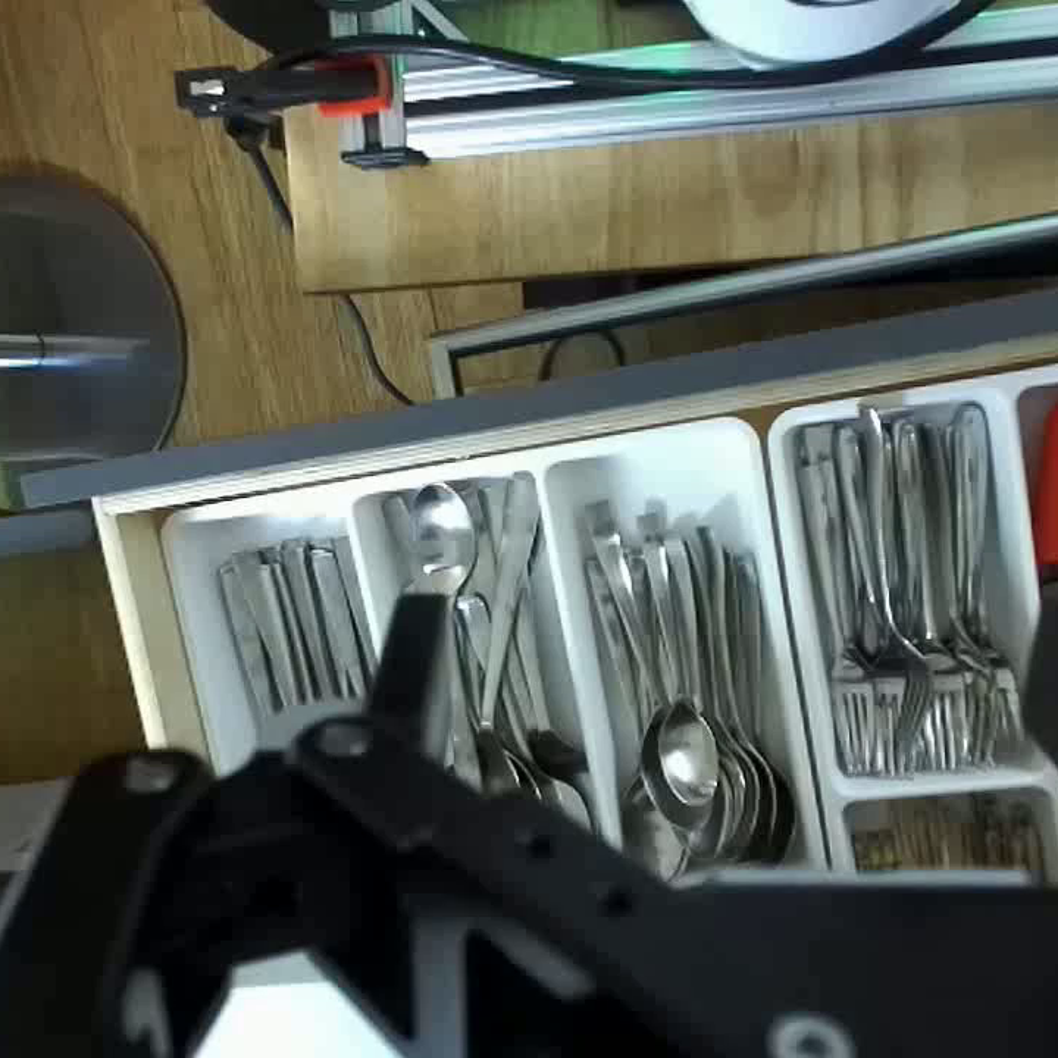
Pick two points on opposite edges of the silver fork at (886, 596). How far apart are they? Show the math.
True size ≈ 17.3 cm
Endpoints: (856, 430), (912, 731)
Size in the image = √((912 − 856)² + (731 − 430)²) = 306 px
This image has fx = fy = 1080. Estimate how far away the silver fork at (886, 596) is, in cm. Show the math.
Depth = focal length × true size / size in the image = 1080 × 17.3 / 306 = 61.1 cm
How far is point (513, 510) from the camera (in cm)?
65.1
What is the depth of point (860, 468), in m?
0.601
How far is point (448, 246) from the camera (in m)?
0.606
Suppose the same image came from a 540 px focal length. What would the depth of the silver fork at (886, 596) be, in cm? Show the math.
Depth = focal length × true size / size in the image = 540 × 17.3 / 306 = 30.5 cm
